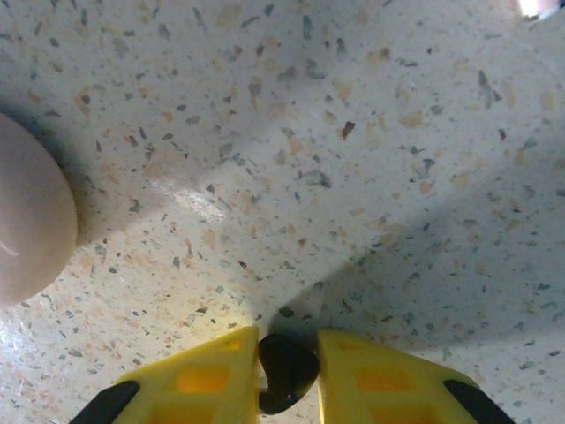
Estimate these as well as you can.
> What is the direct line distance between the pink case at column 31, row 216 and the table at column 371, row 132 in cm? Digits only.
7.2
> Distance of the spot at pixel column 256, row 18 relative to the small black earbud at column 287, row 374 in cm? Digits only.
7.8
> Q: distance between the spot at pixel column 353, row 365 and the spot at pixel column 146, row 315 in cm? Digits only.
5.9
